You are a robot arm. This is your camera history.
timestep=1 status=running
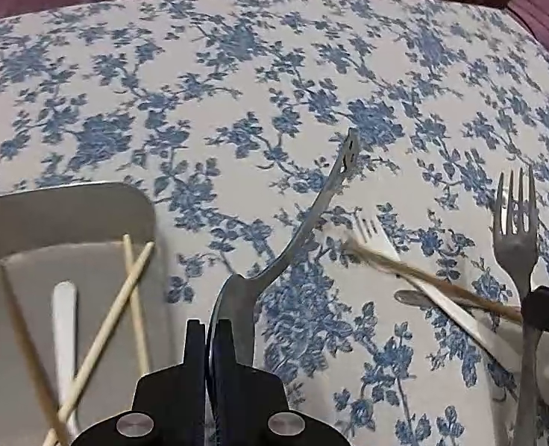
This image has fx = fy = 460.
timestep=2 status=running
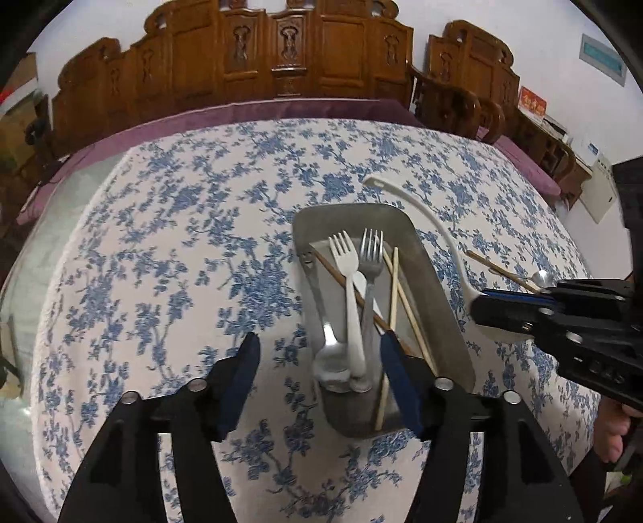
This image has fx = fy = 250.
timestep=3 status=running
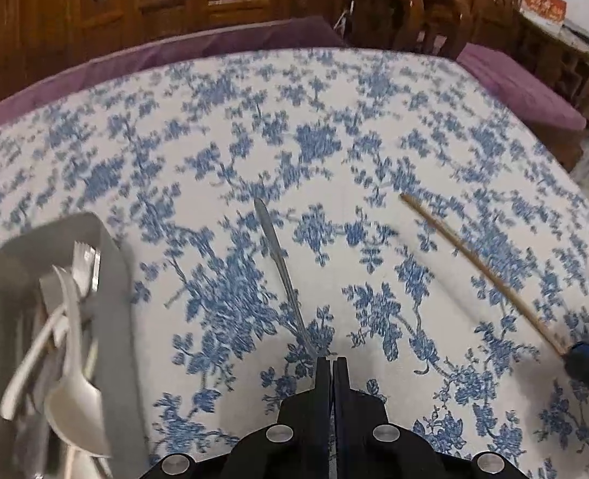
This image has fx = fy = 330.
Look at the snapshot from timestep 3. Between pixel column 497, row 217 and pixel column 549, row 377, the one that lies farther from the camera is pixel column 497, row 217.
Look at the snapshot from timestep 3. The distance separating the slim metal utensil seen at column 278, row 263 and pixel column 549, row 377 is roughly 235 millimeters.
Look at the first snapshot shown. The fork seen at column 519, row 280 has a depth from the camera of 214 millimeters.
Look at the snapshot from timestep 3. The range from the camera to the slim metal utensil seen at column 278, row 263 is 247 millimeters.
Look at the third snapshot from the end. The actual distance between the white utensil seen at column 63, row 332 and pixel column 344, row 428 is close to 163 millimeters.
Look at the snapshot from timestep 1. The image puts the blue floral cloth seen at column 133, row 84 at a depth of 398 millimeters.
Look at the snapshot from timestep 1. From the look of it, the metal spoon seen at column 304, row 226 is 305 millimeters from the camera.
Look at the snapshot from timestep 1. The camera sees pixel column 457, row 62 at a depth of 483 millimeters.
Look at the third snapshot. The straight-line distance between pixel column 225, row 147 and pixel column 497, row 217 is 284 millimeters.
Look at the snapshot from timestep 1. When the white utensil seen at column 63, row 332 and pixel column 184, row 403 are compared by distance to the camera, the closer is pixel column 184, row 403.
